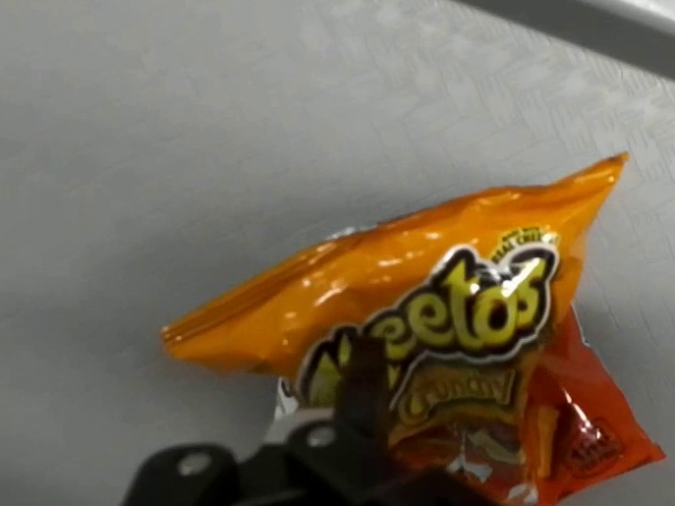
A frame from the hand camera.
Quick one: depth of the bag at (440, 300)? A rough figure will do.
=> Around 6 inches.
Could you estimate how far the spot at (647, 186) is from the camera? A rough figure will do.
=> Around 8 inches.
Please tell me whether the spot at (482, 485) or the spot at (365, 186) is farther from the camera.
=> The spot at (365, 186).
